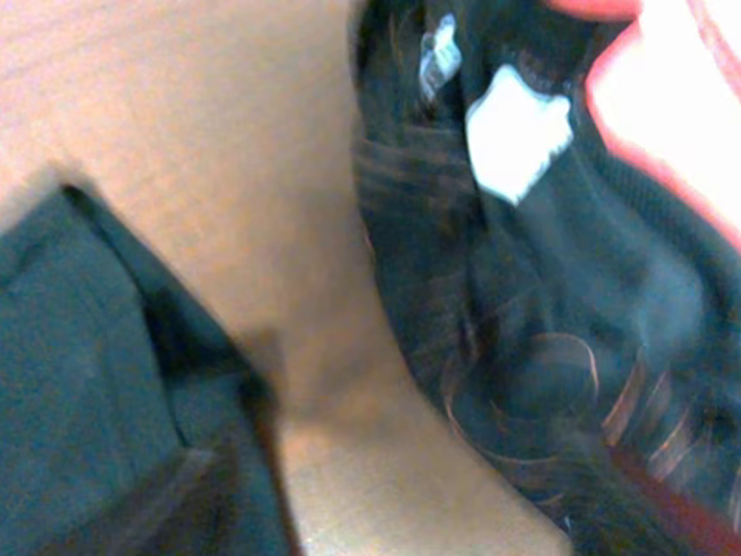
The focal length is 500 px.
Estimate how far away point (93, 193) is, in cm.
20.4
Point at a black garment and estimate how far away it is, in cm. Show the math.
Pixel: (602, 340)
Endpoints: (451, 421), (701, 220)
Span in pixels = √((701 - 451)² + (421 - 220)²) = 321 px
True span ≈ 10.0 cm
Distance from the camera = focal length · true span / span in pixels = 500 · 10.0 / 321 = 15.6 cm
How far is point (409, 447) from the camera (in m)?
0.171
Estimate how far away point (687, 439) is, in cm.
14.0
